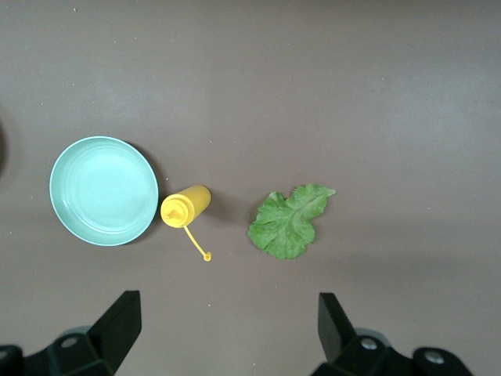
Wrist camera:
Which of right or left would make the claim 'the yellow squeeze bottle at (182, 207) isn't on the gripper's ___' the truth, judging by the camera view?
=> Right
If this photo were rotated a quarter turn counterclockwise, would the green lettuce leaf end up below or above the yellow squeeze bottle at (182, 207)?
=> Above
